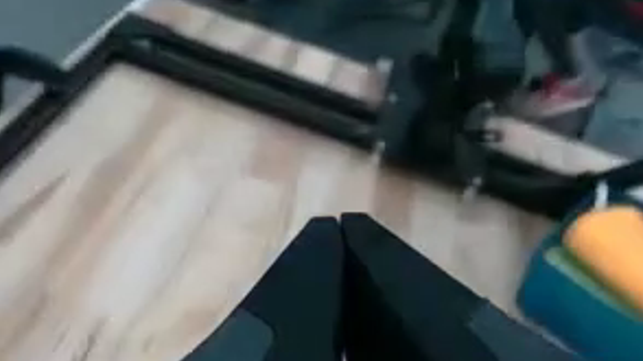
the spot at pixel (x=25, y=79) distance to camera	68.7 cm
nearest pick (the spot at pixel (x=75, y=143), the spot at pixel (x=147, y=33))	The spot at pixel (x=75, y=143)
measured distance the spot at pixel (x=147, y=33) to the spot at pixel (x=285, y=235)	32.9 cm
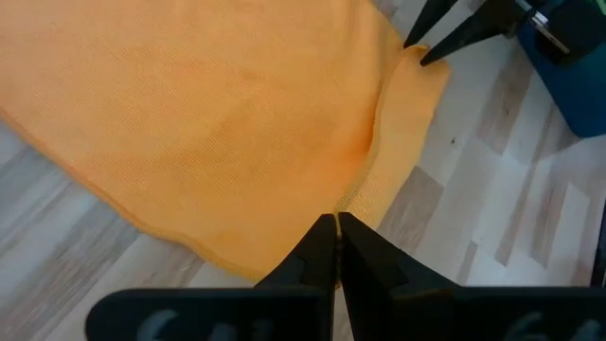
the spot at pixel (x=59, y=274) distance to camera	17.8 cm
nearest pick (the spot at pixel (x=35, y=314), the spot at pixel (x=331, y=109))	The spot at pixel (x=35, y=314)
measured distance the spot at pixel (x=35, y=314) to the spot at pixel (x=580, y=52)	38.7 cm
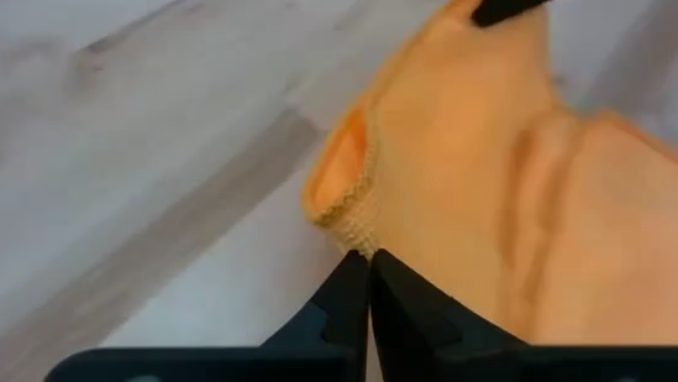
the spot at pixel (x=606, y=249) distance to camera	20.5 cm
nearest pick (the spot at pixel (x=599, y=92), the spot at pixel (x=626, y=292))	The spot at pixel (x=626, y=292)
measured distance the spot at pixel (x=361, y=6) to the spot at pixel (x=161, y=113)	14.8 cm
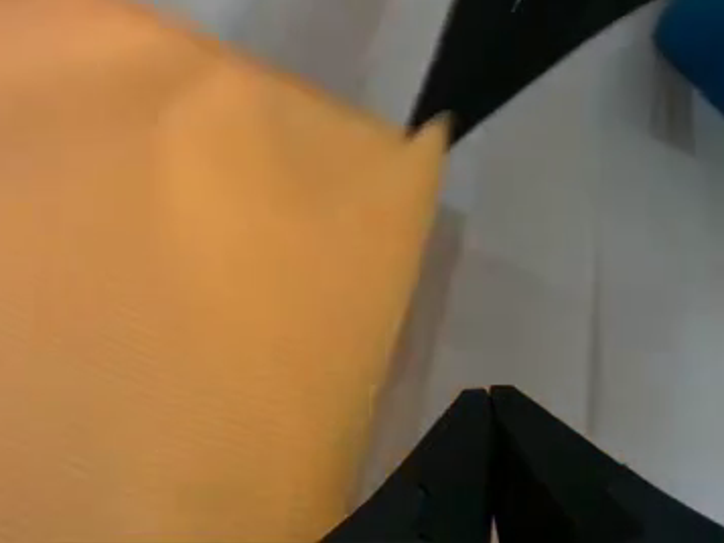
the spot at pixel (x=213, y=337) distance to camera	13.0 cm
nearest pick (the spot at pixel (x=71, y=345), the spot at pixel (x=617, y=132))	The spot at pixel (x=71, y=345)
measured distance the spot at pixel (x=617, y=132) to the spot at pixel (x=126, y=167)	16.9 cm
